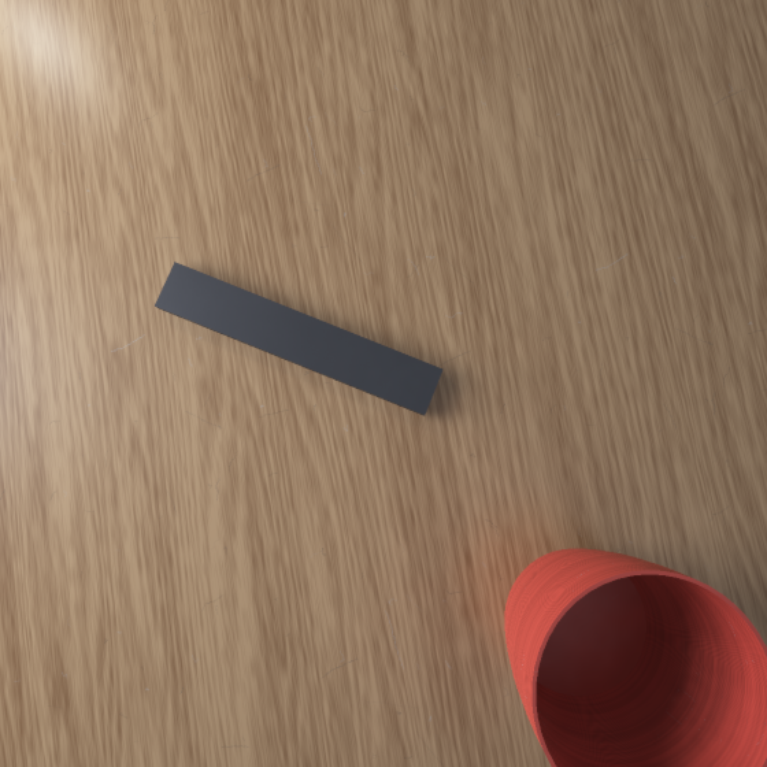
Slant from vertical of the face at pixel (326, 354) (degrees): 90
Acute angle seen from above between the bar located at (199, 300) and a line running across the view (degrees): 22
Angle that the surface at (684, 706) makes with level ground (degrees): 84
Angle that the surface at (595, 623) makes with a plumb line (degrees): 90
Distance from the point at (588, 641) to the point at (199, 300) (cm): 29
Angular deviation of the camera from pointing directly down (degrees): 6
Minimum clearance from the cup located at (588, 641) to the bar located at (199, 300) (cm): 10
